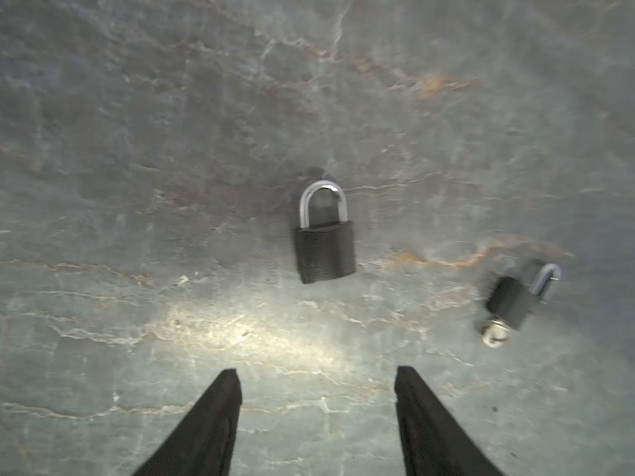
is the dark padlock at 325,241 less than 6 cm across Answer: yes
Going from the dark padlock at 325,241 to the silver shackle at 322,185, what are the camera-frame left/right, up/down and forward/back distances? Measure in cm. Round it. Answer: left: 0 cm, up: 3 cm, forward: 1 cm
